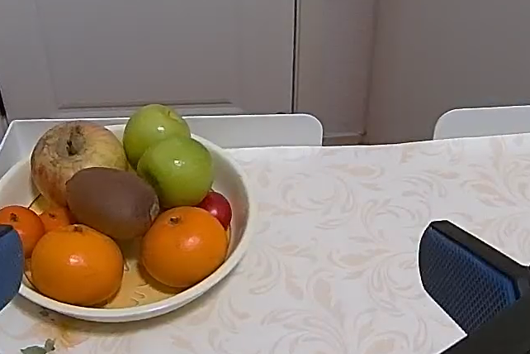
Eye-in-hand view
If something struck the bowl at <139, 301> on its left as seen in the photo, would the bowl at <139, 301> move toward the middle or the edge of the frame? The middle
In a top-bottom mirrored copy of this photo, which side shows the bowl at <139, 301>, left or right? Left
